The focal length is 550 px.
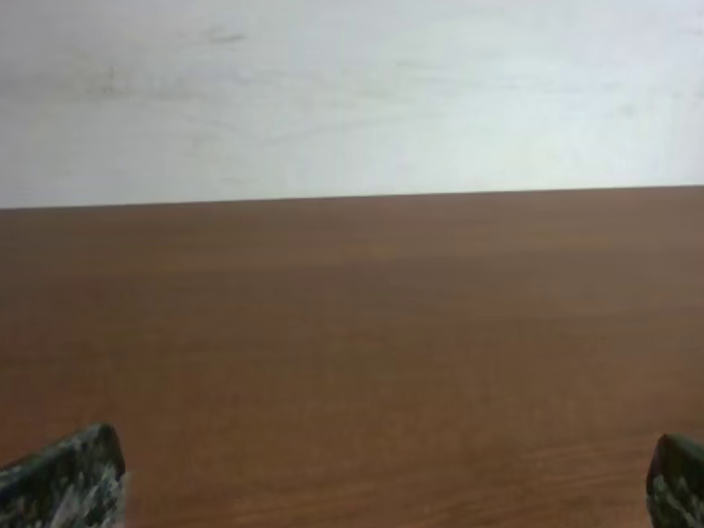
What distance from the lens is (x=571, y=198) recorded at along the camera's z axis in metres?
0.625

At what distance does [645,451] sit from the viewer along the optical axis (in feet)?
1.008

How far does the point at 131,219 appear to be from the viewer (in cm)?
58.0

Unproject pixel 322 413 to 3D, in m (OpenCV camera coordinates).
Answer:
(-0.018, 0.092, 0.341)

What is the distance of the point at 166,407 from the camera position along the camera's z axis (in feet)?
1.143

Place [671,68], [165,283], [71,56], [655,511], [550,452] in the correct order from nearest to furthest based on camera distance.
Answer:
1. [655,511]
2. [550,452]
3. [165,283]
4. [71,56]
5. [671,68]

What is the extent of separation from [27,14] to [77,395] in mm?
367

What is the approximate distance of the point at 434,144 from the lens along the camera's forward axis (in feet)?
2.006

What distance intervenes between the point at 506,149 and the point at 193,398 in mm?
443

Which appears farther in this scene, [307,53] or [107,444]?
[307,53]

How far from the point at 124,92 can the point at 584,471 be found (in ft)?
1.717

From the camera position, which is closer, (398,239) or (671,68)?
(398,239)

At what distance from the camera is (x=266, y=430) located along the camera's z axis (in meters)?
0.330

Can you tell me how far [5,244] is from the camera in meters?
0.533

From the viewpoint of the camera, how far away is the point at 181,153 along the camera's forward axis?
1.941 ft

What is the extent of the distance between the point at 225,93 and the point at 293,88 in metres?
0.068

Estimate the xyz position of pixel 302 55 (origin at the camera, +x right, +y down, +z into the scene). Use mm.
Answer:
(-49, -209, 554)

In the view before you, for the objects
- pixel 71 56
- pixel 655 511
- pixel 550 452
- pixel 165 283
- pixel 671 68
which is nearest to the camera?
pixel 655 511

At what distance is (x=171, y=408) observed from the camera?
34.7cm

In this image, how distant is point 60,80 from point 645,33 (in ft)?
1.978

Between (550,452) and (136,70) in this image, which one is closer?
(550,452)

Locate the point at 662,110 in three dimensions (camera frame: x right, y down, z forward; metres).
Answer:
(0.365, -0.180, 0.615)

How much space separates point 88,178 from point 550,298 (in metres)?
0.480
